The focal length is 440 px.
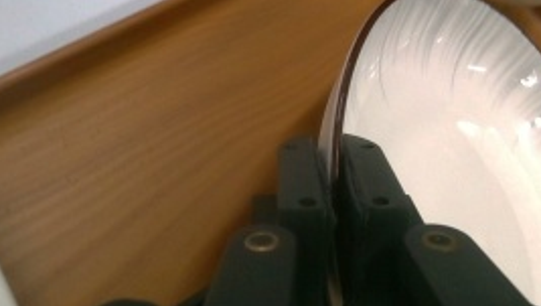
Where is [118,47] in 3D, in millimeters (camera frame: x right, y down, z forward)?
(-42, -29, 123)

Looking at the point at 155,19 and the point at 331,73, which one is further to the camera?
the point at 331,73

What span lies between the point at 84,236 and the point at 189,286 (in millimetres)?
29

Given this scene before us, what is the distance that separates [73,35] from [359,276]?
0.346 feet

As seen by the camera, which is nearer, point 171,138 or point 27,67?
point 27,67

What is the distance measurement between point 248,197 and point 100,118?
0.154 ft

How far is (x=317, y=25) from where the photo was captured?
17.0 centimetres

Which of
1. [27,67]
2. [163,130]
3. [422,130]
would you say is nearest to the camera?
[27,67]

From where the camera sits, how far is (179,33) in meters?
0.138

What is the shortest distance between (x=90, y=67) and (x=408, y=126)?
109 mm

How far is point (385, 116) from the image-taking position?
0.152m

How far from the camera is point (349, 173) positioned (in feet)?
0.287

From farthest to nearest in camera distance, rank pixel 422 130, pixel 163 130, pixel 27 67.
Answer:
pixel 422 130 > pixel 163 130 > pixel 27 67

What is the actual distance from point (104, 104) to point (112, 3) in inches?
1.49

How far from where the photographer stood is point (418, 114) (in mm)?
165

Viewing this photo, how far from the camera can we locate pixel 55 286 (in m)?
0.102

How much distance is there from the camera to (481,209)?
174 mm

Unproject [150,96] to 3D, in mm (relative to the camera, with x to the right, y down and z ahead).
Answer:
(-34, -16, 127)

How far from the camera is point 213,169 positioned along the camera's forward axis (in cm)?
13.0

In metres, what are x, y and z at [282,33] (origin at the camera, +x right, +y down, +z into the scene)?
(0.004, -0.044, 0.160)

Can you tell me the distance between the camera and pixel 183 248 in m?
0.119

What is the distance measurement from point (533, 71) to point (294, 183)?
149 millimetres

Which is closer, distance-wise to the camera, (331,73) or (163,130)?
(163,130)
